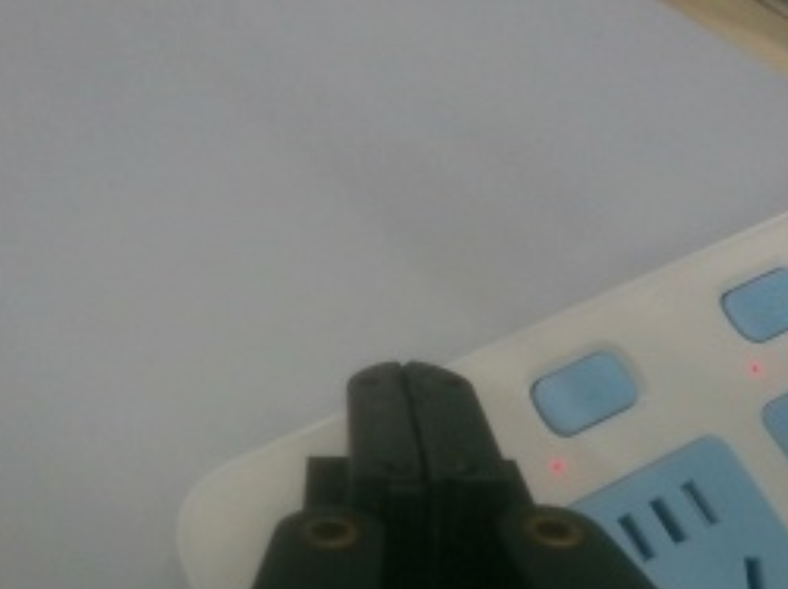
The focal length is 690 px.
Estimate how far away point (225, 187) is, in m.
0.173
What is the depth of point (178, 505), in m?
0.143
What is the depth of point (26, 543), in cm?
13.9
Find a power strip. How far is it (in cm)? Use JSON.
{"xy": [754, 407], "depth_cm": 12.0}
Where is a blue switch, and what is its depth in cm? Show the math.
Position in the image: (773, 303)
Opposite edges: (759, 279), (784, 330)
Apparent size = sqrt((784 - 759)^2 + (330 - 279)^2) = 57 px
Actual size: about 1.1 cm
Distance from the camera = focal length * actual size / apparent size = 690 * 1.1 / 57 = 13.3 cm
